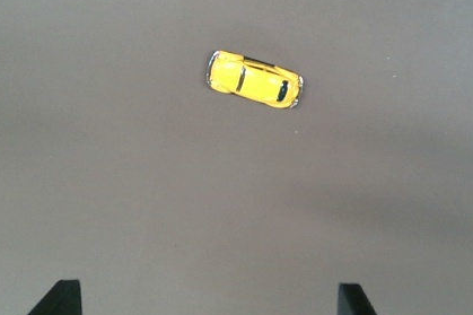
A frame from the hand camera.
Where in the image do you see the car, and how far from the camera (in cm)?
=> (255,79), 49.5 cm
